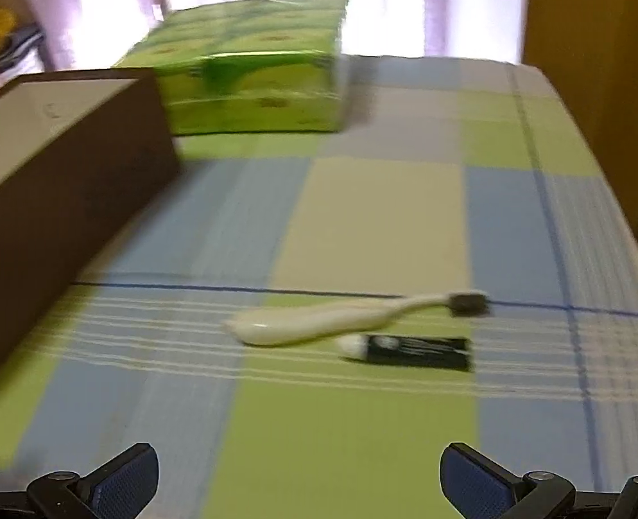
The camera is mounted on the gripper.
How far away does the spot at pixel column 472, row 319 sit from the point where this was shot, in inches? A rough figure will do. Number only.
13

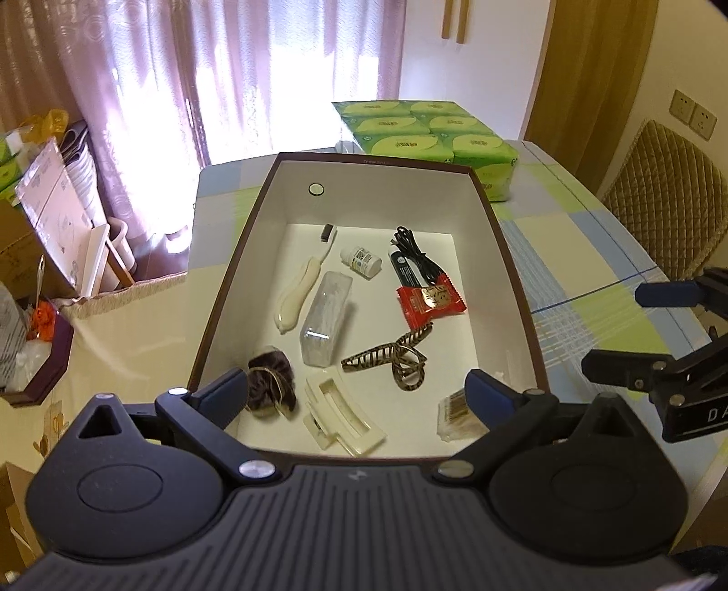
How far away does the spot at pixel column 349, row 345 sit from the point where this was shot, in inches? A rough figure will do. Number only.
14

